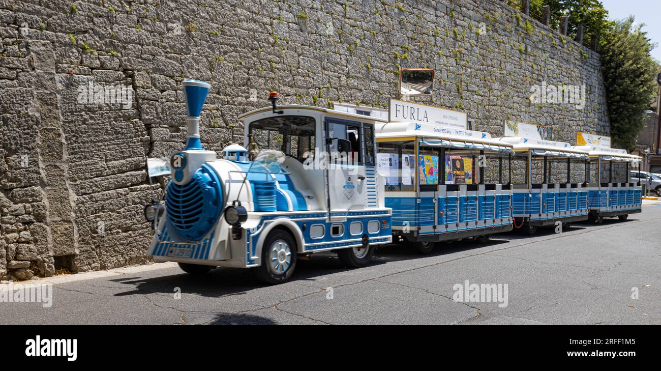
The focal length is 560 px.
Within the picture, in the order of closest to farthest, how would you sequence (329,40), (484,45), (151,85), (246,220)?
(246,220)
(151,85)
(329,40)
(484,45)

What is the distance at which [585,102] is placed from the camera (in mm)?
27938

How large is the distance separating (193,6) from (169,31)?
0.85 meters

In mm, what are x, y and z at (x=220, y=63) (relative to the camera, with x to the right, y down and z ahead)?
(-2229, -2482, 11484)

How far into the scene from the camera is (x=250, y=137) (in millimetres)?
9062

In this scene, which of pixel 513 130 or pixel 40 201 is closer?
pixel 40 201

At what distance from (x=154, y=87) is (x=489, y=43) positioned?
1442cm

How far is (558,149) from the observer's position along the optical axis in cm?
1662

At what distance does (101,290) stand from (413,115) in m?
11.5

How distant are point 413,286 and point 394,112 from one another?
30.0 feet

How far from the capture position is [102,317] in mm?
5758

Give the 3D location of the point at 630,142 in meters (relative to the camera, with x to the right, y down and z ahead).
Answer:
(16.29, -2.35, 30.64)

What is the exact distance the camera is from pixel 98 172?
9320mm

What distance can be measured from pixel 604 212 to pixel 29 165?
17395 mm

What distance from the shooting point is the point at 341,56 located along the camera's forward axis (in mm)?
14586

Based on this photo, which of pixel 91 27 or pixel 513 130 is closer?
pixel 91 27

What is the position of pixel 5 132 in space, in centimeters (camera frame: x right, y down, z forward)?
(-466, -76, 811)

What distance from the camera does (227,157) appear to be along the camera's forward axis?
837 centimetres

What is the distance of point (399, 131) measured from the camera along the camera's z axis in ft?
36.9

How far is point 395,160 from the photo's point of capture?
11.3m

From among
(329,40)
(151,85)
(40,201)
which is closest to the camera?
(40,201)

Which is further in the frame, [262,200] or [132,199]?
[132,199]

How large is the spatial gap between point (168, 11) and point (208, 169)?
4.67m
